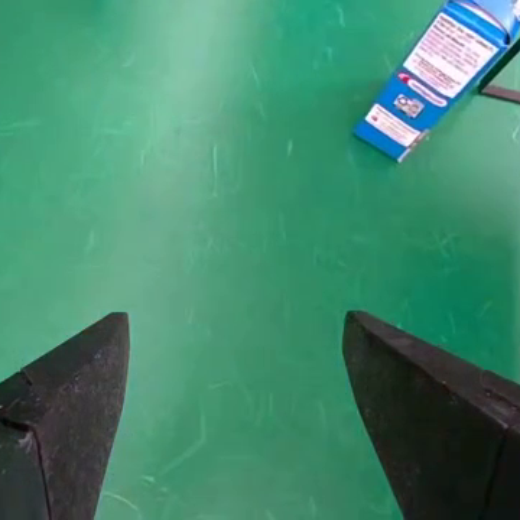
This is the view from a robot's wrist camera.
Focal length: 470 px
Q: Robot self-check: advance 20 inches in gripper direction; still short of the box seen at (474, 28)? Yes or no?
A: No
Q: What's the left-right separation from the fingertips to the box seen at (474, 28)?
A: Right 13.1 centimetres
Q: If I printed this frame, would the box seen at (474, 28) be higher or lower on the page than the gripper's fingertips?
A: Higher
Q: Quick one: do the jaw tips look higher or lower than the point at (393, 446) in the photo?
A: Higher
